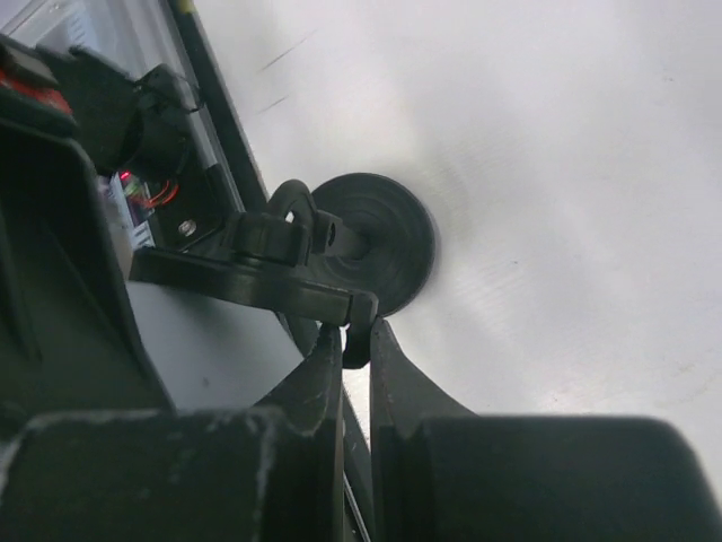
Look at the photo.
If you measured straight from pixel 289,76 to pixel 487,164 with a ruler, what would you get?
20.9 cm
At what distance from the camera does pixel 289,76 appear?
41.6 cm
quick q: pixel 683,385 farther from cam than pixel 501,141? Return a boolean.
False
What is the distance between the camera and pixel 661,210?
30.1 cm
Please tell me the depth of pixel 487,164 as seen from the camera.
34.4 cm
